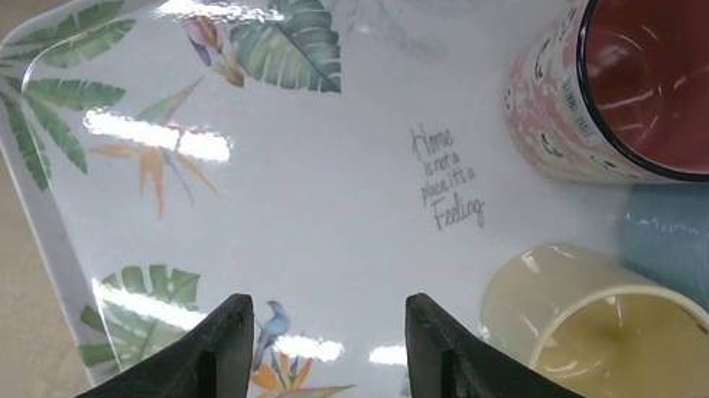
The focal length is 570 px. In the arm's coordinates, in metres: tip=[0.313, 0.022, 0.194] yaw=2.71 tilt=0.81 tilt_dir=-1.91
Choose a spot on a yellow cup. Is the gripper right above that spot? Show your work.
Yellow cup: pixel (614, 336)
Going straight down, the gripper lands at: (361, 246)
Offset right in the image ≈ 0.135 m
Offset up in the image ≈ -0.047 m
Image right, in the arm's axes = (cos(yaw), sin(yaw)) = (cos(2.71), sin(2.71)) = (-0.908, 0.418)
Image up, in the arm's axes = (-sin(yaw), cos(yaw)) = (-0.418, -0.908)
Move = offset right × image right + offset up × image up = 0.135 × (-0.908, 0.418) + (-0.047) × (-0.418, -0.908) = (-0.103, 0.099) m
Goal = tip + move = (0.313, 0.022) + (-0.103, 0.099) = (0.210, 0.121) m
Distance to move = √((-0.103)² + 0.099²) = 0.143 m
Lined up (within 0.02 m)? 0.143 ≥ 0.02, so no
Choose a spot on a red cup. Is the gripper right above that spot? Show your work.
Red cup: pixel (662, 85)
Going straight down, the gripper lands at: (361, 246)
Offset right in the image ≈ 0.151 m
Offset up in the image ≈ 0.083 m
Image right, in the arm's axes = (cos(yaw), sin(yaw)) = (cos(2.71), sin(2.71)) = (-0.908, 0.418)
Image up, in the arm's axes = (-sin(yaw), cos(yaw)) = (-0.418, -0.908)
Move = offset right × image right + offset up × image up = 0.151 × (-0.908, 0.418) + 0.083 × (-0.418, -0.908) = (-0.172, -0.012) m
Goal = tip + move = (0.313, 0.022) + (-0.172, -0.012) = (0.141, 0.010) m
Distance to move = √((-0.172)² + (-0.012)²) = 0.172 m
Lined up (within 0.02 m)? 0.172 ≥ 0.02, so no
